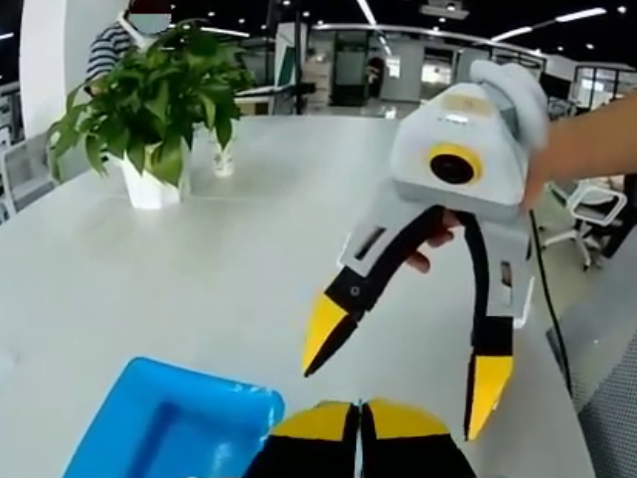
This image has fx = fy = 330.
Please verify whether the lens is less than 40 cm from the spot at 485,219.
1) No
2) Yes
2)
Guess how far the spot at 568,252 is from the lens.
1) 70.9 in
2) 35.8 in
1)
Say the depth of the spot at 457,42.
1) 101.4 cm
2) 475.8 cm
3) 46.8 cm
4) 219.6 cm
2)
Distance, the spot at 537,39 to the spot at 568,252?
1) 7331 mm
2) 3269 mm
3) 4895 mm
3)
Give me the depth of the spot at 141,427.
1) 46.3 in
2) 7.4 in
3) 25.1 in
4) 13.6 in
2)
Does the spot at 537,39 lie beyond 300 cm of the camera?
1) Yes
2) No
1)
